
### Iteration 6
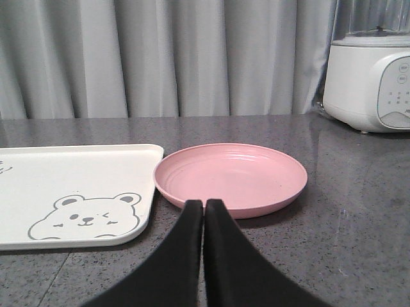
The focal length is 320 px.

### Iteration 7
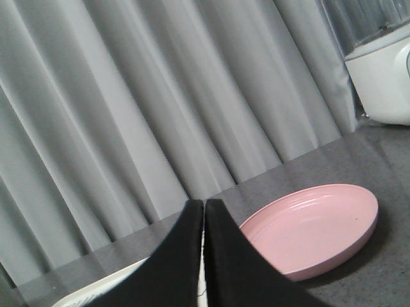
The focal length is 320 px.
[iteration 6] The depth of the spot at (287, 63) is 763 mm.
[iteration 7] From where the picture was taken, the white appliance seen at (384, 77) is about 582 mm away.
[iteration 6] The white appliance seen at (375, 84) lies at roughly 570 mm from the camera.
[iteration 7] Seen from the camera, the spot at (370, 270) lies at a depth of 314 mm.
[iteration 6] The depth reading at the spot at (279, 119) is 753 mm.
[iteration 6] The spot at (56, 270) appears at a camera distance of 289 mm.
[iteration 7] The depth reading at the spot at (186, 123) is 812 mm.
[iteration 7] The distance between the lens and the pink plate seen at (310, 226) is 432 mm.
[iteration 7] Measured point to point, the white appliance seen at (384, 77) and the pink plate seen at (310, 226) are 333 mm apart.
